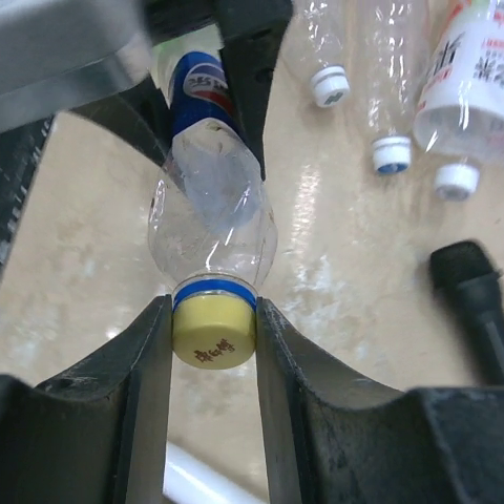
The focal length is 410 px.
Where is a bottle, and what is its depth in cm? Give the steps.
Pixel: (392, 49)
Endpoints: (356, 85), (420, 87)
Apparent span = sqrt((420 - 356)^2 + (87 - 85)^2) = 64 px
True span ≈ 5.6 cm
Depth = focal length * true span / apparent span = 410 * 5.6 / 64 = 35.9 cm
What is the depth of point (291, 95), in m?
0.390
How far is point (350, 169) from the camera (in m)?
0.373
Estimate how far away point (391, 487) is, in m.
0.042
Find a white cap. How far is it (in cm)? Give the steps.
Pixel: (329, 84)
Endpoints: (324, 69), (336, 104)
Apparent span = sqrt((336 - 324)^2 + (104 - 69)^2) = 37 px
True span ≈ 3.2 cm
Depth = focal length * true span / apparent span = 410 * 3.2 / 37 = 35.5 cm
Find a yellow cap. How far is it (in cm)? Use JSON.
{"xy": [214, 324], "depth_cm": 13.0}
